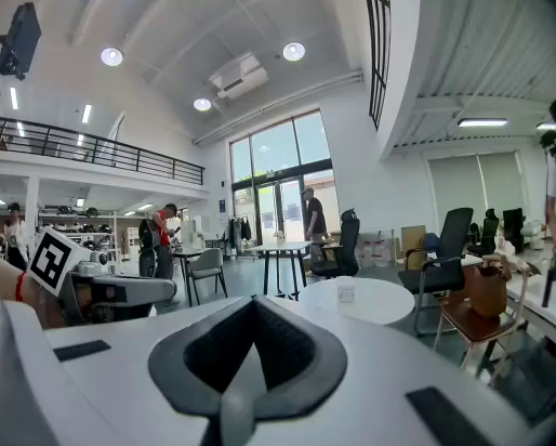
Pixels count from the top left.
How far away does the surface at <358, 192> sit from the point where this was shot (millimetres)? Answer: ~3989 mm
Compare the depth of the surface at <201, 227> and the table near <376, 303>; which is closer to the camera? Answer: the table near <376, 303>
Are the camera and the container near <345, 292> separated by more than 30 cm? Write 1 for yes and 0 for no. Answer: 1
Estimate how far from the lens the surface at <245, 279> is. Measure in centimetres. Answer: ~325 cm
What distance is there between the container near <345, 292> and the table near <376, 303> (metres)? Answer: ~0.17 m
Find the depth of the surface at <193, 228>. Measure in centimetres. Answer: ~568 cm
